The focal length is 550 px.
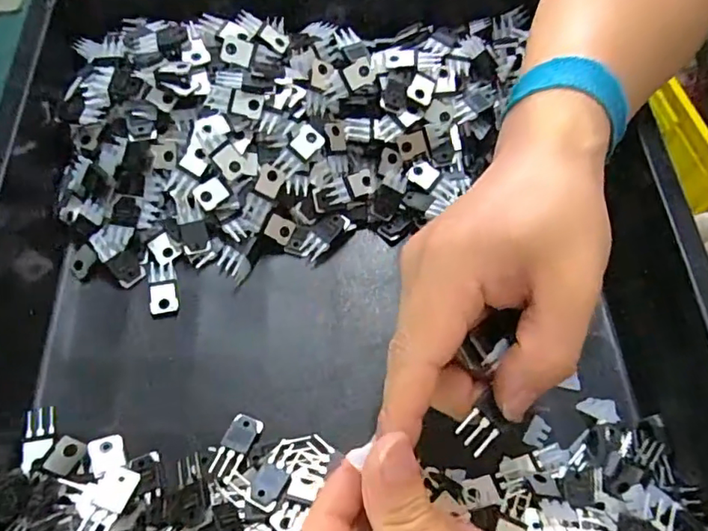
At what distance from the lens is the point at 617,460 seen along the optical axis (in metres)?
0.280

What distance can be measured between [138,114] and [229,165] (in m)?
0.065

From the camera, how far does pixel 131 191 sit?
13.25 inches

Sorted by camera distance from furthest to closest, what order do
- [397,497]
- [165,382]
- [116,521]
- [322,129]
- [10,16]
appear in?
[10,16], [322,129], [165,382], [116,521], [397,497]

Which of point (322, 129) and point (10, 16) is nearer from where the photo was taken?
point (322, 129)

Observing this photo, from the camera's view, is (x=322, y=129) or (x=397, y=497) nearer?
(x=397, y=497)

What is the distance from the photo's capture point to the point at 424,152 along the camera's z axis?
0.351 m

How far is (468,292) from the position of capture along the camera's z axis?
19.8 cm

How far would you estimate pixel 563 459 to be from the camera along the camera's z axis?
293 mm

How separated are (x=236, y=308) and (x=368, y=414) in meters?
0.101

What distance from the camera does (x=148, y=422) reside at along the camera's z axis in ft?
0.982

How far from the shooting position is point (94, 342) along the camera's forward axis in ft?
1.052

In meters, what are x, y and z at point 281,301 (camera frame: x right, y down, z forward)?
(-0.044, 0.021, 0.333)

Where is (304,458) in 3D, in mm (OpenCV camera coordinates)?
(-26, 100, 287)

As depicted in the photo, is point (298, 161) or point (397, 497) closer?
point (397, 497)

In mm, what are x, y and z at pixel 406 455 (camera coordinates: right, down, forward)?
(18, 66, 190)

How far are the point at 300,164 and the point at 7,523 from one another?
0.775 ft

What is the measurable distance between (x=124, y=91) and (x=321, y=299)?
0.557ft

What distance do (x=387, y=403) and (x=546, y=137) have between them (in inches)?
5.08

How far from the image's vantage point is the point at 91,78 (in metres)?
0.334

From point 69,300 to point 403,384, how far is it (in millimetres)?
230

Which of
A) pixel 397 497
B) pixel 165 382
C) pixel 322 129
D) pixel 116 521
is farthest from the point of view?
pixel 322 129

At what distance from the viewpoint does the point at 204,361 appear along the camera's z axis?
1.036 ft
